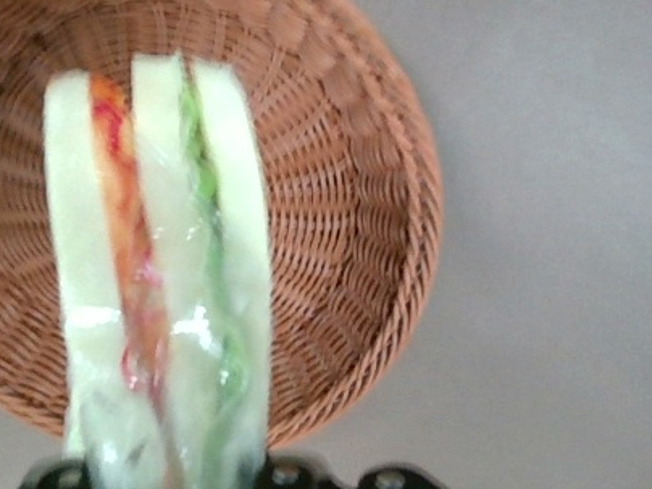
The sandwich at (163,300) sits 0.134m from the camera.
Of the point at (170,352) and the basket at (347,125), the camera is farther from the basket at (347,125).
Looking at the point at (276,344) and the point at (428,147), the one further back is the point at (276,344).
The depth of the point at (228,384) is 0.133m.
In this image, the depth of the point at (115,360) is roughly 0.130m.
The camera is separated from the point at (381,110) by 0.280m.
